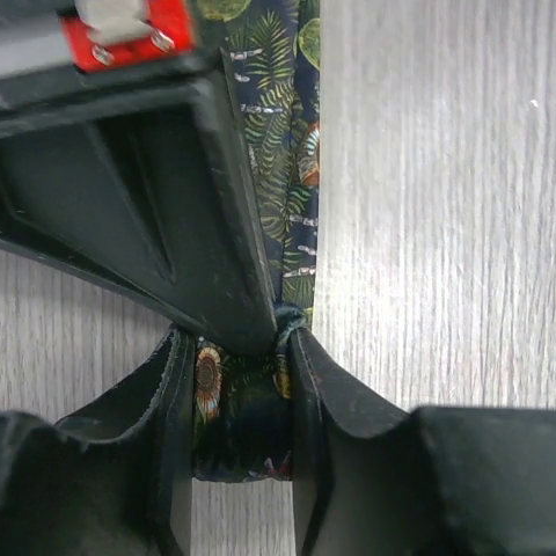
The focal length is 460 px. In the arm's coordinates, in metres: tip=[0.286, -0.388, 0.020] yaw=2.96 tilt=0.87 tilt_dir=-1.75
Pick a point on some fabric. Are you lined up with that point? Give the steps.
Fabric: at (269, 37)
Going straight down, the gripper lands at: (243, 336)
Error right in the picture ≈ 0.008 m
Error up in the picture ≈ 0.094 m
Picture right, in the arm's axes = (cos(yaw), sin(yaw)) = (cos(2.96), sin(2.96)) = (-0.984, 0.181)
Picture up, in the arm's axes = (-sin(yaw), cos(yaw)) = (-0.181, -0.984)
Move = error right · picture right + error up · picture up = 0.008 · (-0.984, 0.181) + 0.094 · (-0.181, -0.984) = (-0.025, -0.091) m
New position = tip + move = (0.286, -0.388) + (-0.025, -0.091) = (0.261, -0.479) m
Length of the move = √((-0.025)² + (-0.091)²) = 0.094 m
Lined up (within 0.02 m)? 0.094 ≥ 0.02, so no
